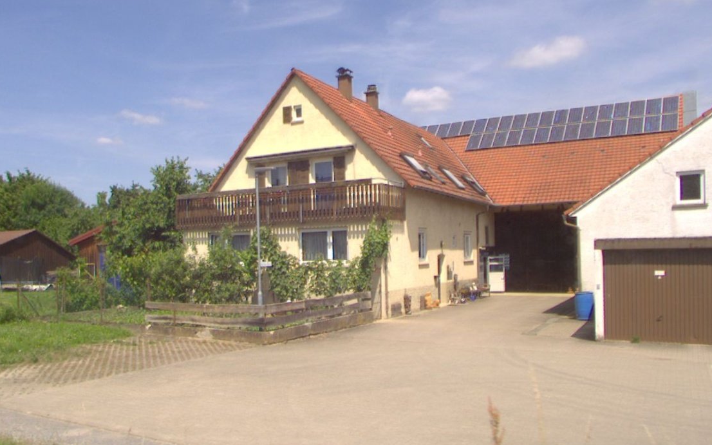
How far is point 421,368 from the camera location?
12.3 metres

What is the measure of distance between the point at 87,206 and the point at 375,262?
50.1m

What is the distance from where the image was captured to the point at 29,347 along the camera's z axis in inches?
529

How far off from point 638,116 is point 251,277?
25204 millimetres

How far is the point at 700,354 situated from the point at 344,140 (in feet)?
46.3

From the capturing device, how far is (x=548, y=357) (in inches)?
561

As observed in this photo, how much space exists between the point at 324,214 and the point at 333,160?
3166mm

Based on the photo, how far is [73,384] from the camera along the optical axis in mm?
9762

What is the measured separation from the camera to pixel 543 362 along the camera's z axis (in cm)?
1339

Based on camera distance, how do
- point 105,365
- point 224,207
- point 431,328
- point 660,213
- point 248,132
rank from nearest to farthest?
point 105,365, point 431,328, point 660,213, point 224,207, point 248,132

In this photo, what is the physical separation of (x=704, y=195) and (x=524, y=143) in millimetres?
17975

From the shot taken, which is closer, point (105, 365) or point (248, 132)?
point (105, 365)

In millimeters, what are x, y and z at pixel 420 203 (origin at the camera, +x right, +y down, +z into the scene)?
(2497, -694, 25422)

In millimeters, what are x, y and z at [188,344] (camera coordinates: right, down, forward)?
(-4043, 2835, 14837)

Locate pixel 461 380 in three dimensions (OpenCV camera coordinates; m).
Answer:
(1.79, 2.62, 10.97)

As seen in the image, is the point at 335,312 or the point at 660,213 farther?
the point at 660,213

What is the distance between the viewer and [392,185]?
23870 mm

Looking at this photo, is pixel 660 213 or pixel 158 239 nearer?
pixel 660 213

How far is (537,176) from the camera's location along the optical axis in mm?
35353

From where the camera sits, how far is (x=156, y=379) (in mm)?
10390

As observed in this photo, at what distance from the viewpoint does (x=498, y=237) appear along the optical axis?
36.2m

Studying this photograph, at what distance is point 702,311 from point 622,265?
1982 mm

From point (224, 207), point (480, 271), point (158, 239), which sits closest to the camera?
point (224, 207)
